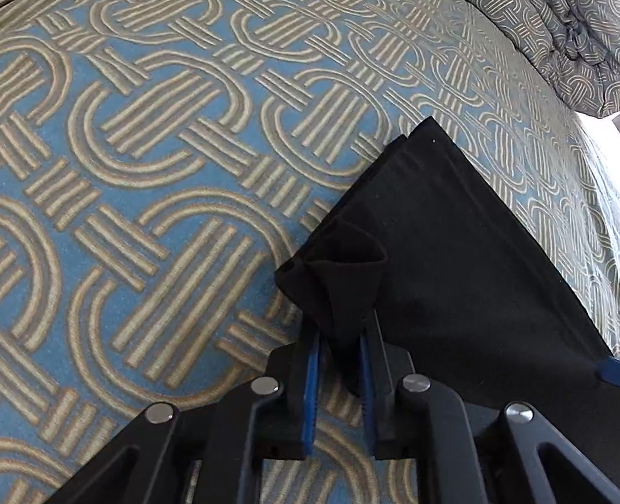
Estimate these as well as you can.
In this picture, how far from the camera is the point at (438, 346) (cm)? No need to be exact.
About 14 cm.
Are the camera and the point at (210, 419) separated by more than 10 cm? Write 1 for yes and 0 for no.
0
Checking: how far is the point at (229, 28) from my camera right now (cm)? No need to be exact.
I'd say 15 cm.
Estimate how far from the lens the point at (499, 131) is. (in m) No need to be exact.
About 0.25 m from the camera.
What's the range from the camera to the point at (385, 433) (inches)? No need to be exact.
Its depth is about 3 in.
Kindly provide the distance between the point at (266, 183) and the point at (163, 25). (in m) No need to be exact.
It's about 0.11 m.
